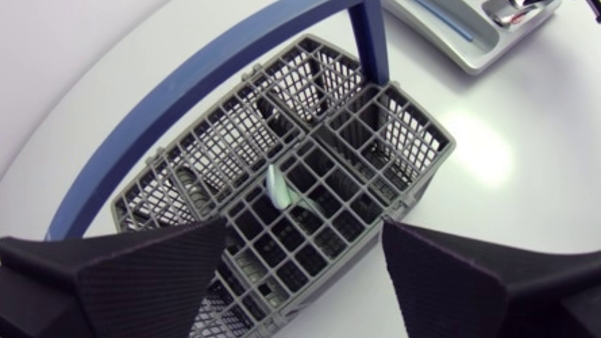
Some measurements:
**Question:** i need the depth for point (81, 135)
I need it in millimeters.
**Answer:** The camera sees point (81, 135) at a depth of 426 millimeters.

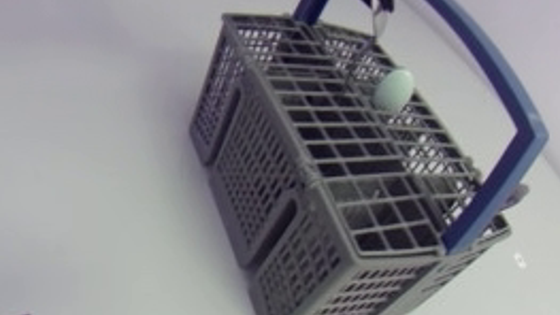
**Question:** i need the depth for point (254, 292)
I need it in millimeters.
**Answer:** The camera sees point (254, 292) at a depth of 323 millimeters.

